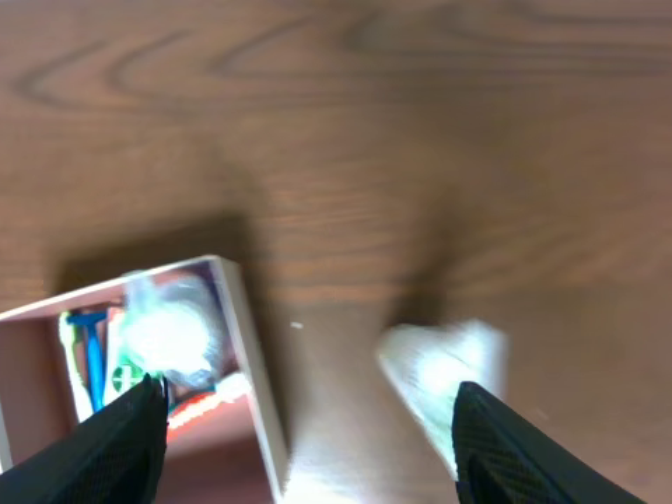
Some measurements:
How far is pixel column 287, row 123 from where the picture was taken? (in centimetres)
44.0 centimetres
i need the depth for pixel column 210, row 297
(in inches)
12.8 inches
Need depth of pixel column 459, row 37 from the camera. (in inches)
17.9 inches
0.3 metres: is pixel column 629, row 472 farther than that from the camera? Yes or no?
Yes
